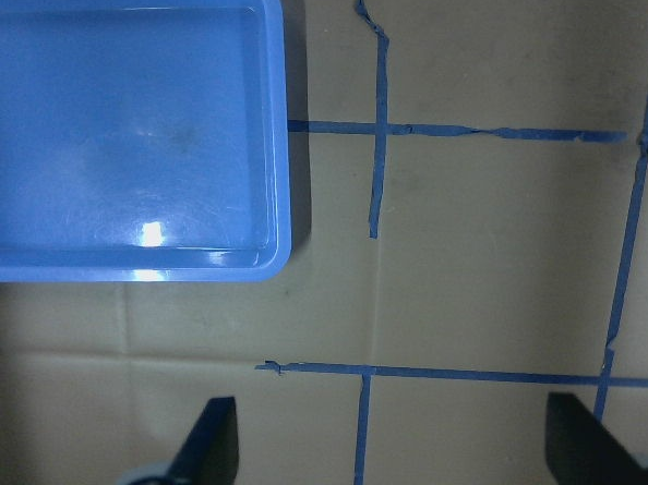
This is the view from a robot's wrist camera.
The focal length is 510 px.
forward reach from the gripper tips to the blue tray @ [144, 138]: 12.5 in
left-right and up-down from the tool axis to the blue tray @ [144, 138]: left by 8.0 in and up by 4.0 in
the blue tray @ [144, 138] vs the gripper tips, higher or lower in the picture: higher
